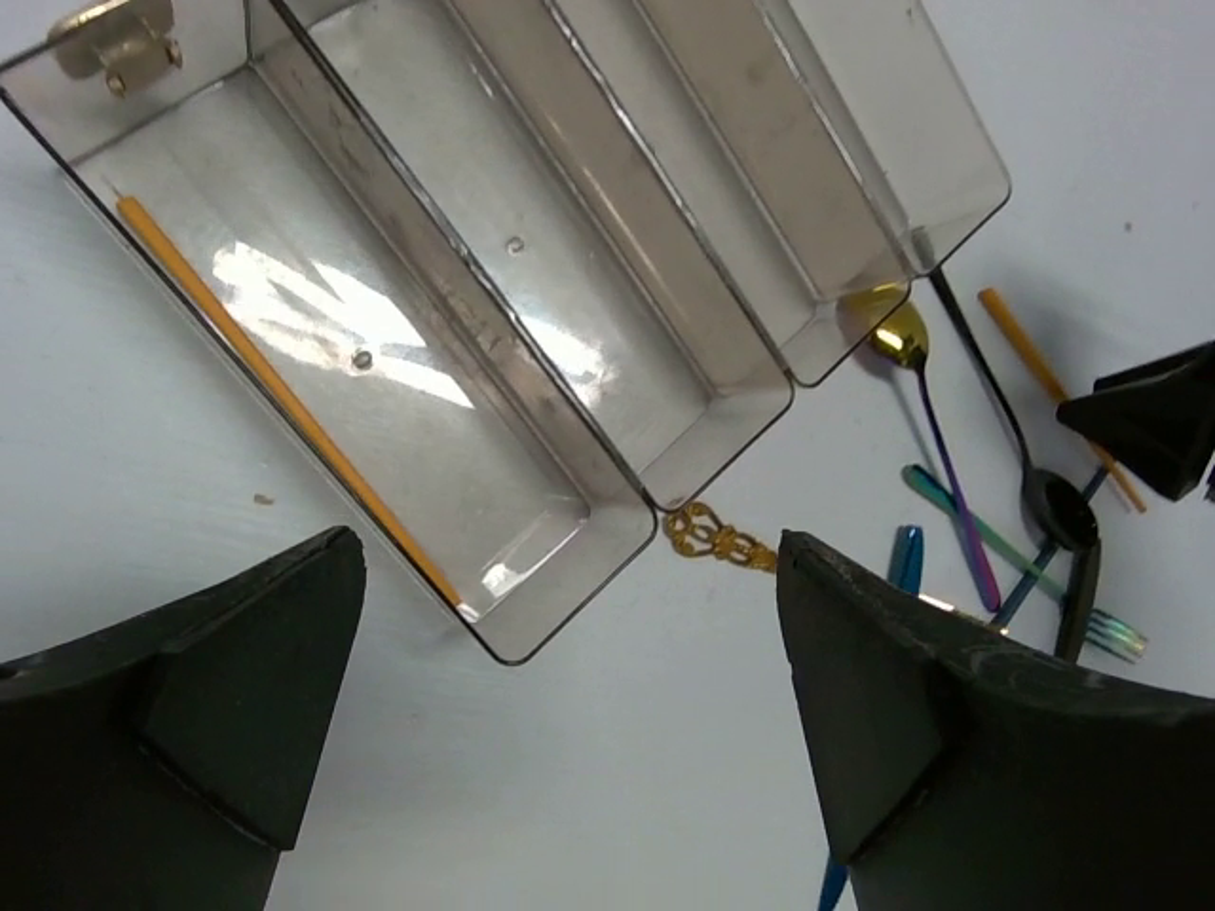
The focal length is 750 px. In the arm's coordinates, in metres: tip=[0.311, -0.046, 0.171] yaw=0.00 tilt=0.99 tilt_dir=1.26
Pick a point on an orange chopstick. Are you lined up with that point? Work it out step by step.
Orange chopstick: at (141, 223)
Spot straight below the gripper: (410, 515)
Error right in the image ≈ -0.095 m
Error up in the image ≈ 0.104 m
Image right, in the arm's axes = (cos(yaw), sin(yaw)) = (cos(0.00), sin(0.00)) = (1.000, 0.000)
Image up, in the arm's axes = (-sin(yaw), cos(yaw)) = (0.000, 1.000)
Move = error right × image right + error up × image up = -0.095 × (1.000, 0.000) + 0.104 × (0.000, 1.000) = (-0.095, 0.104) m
New position = tip + move = (0.311, -0.046) + (-0.095, 0.104) = (0.216, 0.058) m
Length of the move = √((-0.095)² + 0.104²) = 0.141 m
Lined up (within 0.02 m)? 0.141 ≥ 0.02, so no
